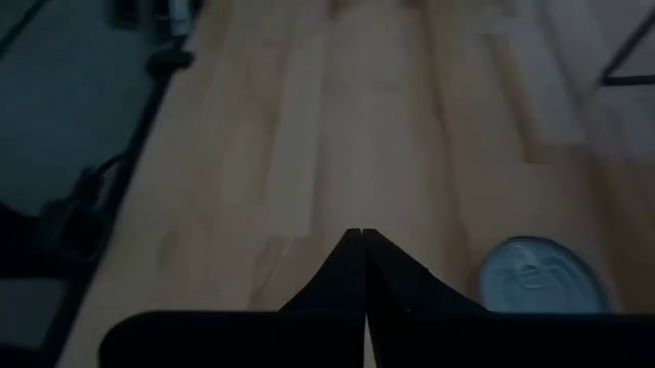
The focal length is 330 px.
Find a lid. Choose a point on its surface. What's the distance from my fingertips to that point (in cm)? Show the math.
Where the fingertips would meet: pixel (361, 242), depth: about 10.9 cm
Lid: pixel (537, 280), depth: about 24.0 cm
Ahead = object depth - fingertip depth = 24.0 - 10.9 = 13.1 cm
Right of the fingertips: about 14.1 cm
Down from the fingertips: about 5.1 cm
Distance = sqrt(ahead^2 + right^2 + down^2) = sqrt(13.1^2 + 14.1^2 + 5.1^2) = 19.9 cm
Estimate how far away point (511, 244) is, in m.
0.254
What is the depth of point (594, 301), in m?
0.232
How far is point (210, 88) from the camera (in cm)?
41.3
